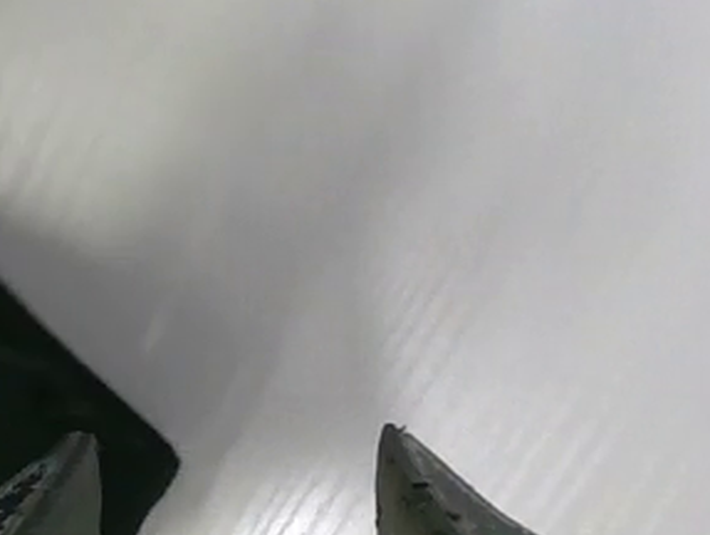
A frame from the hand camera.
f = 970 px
From this vantage point, how far off is the spot at 152,315? In centimetres, please. 17.1 cm
Compute the depth of the spot at 669,33 in camera coordinates. In centimetres, please. 17.6 cm
From the camera, how far is the spot at 560,395? In centimetres, please. 18.5 cm
What depth does the camera see the spot at 115,174 at? In centimetres, please. 16.6 cm
what is distance of the spot at 11,112 to the camera
In centimetres, please. 16.2 cm
